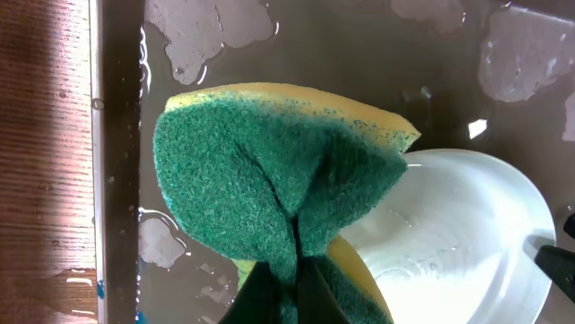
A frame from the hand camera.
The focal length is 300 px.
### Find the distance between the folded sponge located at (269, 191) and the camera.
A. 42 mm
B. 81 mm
B

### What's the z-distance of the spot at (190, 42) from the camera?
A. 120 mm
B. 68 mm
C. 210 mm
A

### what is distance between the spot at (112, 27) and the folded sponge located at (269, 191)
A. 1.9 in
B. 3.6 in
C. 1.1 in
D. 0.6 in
B

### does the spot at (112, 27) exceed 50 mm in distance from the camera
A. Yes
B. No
A

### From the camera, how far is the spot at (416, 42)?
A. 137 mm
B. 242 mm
A

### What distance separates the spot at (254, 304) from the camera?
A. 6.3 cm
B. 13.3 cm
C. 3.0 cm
A

